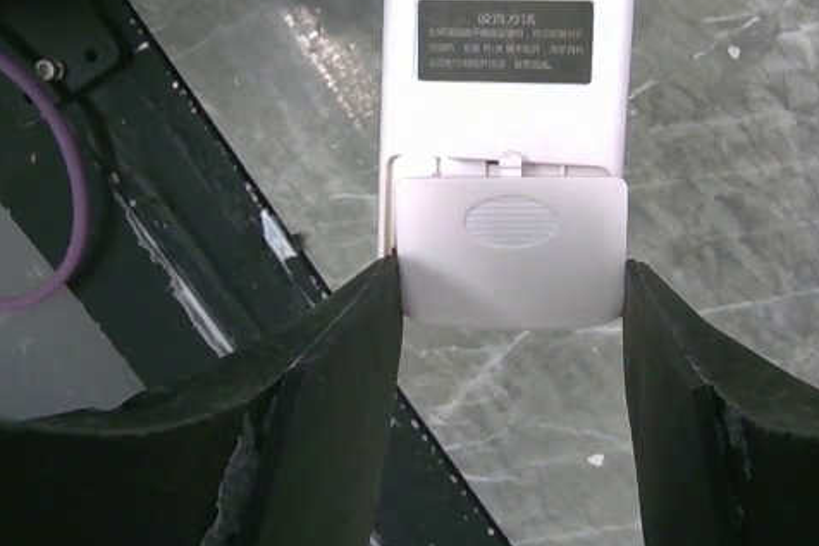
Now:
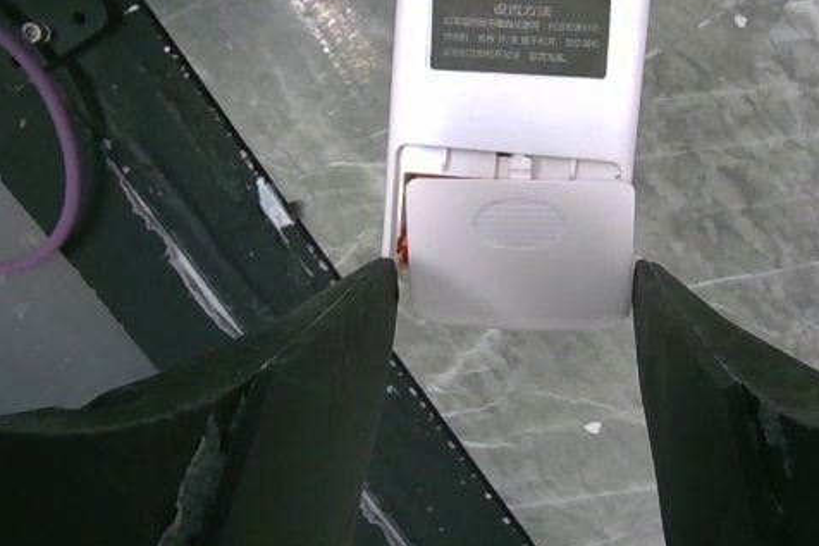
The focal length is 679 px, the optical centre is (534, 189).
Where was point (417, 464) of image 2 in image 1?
[419, 498]
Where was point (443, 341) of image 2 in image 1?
[444, 373]
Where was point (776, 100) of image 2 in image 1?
[771, 129]
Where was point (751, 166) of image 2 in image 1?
[748, 194]
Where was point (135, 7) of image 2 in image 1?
[145, 45]
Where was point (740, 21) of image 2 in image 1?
[734, 52]
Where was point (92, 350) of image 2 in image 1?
[94, 384]
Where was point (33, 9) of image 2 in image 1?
[47, 47]
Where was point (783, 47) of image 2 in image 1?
[776, 77]
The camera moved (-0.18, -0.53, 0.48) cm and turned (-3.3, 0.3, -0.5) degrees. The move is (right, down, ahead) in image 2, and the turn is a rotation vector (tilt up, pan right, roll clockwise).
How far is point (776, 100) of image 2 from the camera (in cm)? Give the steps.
Same point in image 1: (771, 129)
Lens distortion: small
Corrected for the turn = (771, 129) rotated by (3.3, -0.3, 0.5) degrees = (769, 92)
Disparity in y = 92 − 100 = -8 px, too small to triangulate
Depth ≈ 35.7 cm
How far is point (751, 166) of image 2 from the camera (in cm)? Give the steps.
Same point in image 1: (748, 194)
Lens distortion: small
Corrected for the turn = (748, 194) rotated by (3.3, -0.3, 0.5) degrees = (744, 157)
Disparity in y = 157 − 166 = -9 px, too small to triangulate
Depth ≈ 36.5 cm
